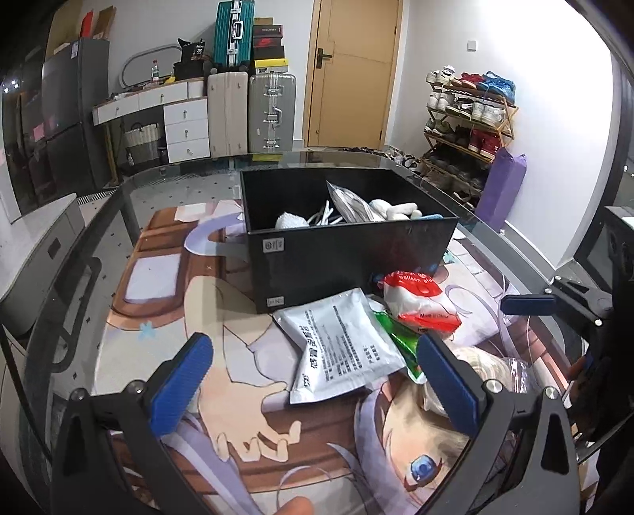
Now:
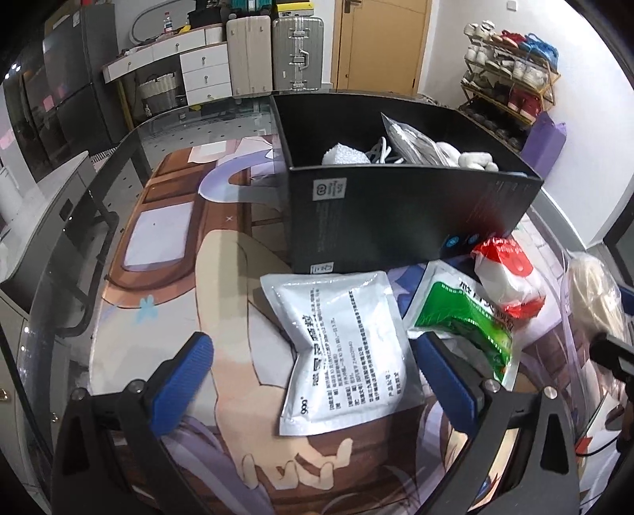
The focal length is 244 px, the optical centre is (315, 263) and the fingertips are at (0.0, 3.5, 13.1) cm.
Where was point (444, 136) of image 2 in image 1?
[383, 193]
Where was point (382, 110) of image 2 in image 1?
[328, 179]
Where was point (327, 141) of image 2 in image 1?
[284, 206]
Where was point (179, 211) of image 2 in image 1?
[169, 260]
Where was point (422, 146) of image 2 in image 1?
[357, 205]
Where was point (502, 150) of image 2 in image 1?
[426, 198]
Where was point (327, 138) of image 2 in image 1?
[284, 203]
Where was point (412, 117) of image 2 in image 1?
[356, 180]
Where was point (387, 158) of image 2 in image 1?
[329, 218]
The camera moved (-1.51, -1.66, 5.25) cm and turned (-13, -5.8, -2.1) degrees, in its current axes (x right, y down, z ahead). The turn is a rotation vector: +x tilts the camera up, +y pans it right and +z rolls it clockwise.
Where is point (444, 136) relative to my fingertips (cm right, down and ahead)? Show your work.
Match in image 1: (383, 193)
Lens distortion: too large to triangulate
Depth ≈ 19.3 cm
Right of the camera ≈ 12.8 cm
Down from the camera ≈ -12.6 cm
From the fingertips = (right, down, depth) - fingertips = (12.8, -12.6, 19.3) - (0.0, 3.5, 13.1) = (12.8, -16.1, 6.2) cm
Between the fingers? no
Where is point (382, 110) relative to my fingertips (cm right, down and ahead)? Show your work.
Match in image 1: (328, 179)
Lens distortion: too large to triangulate
Depth ≈ 17.1 cm
Right of the camera ≈ 5.6 cm
Down from the camera ≈ -12.9 cm
From the fingertips = (right, down, depth) - fingertips = (5.6, -12.9, 17.1) - (0.0, 3.5, 13.1) = (5.6, -16.4, 4.0) cm
Between the fingers? no
